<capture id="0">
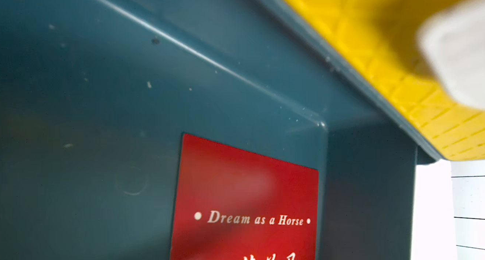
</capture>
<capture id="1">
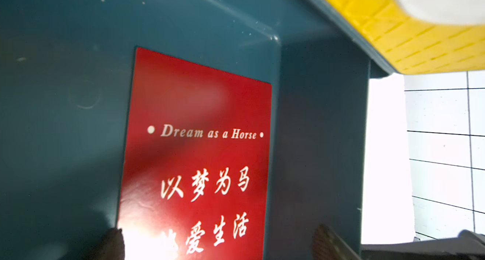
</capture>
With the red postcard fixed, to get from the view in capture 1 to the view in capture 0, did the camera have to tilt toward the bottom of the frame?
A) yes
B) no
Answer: B
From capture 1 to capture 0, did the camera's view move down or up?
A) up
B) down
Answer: A
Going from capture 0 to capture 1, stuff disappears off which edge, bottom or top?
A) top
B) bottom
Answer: A
